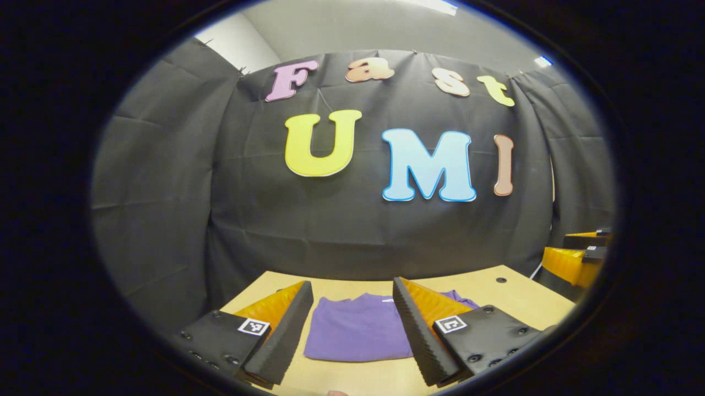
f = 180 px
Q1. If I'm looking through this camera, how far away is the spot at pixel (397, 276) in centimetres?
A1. approximately 66.9 cm

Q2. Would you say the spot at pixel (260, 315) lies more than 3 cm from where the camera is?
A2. yes

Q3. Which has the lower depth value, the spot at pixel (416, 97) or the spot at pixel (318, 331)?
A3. the spot at pixel (318, 331)

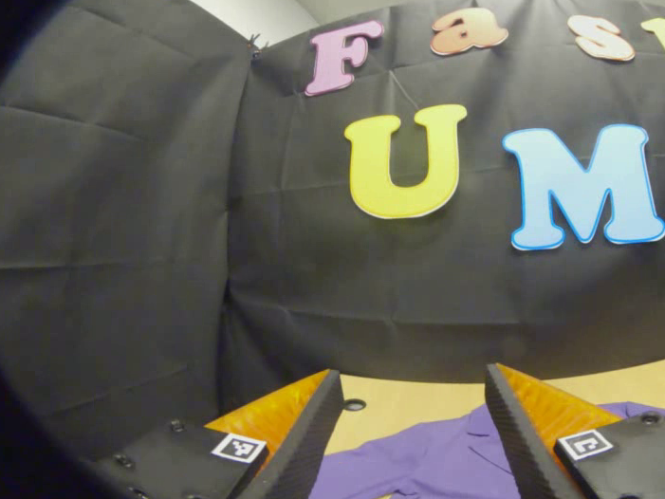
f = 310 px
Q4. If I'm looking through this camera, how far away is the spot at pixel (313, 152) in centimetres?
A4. approximately 44.8 cm

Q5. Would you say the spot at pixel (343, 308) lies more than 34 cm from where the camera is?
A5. yes

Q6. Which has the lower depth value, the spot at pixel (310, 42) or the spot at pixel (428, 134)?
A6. the spot at pixel (428, 134)

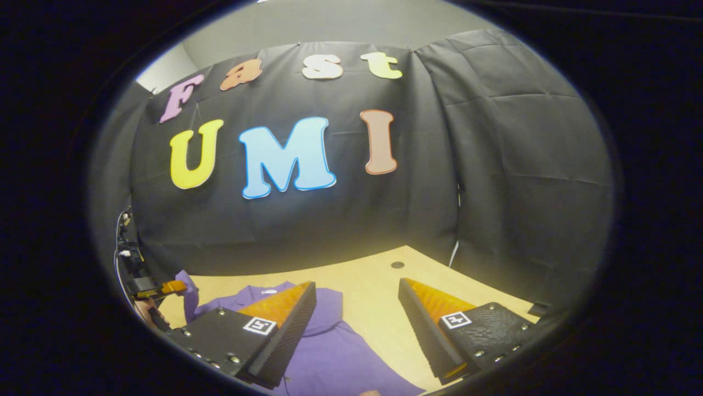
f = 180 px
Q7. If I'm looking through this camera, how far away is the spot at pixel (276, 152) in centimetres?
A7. approximately 60.3 cm

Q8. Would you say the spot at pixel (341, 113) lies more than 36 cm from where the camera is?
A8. yes

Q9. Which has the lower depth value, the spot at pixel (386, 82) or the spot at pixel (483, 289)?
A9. the spot at pixel (483, 289)

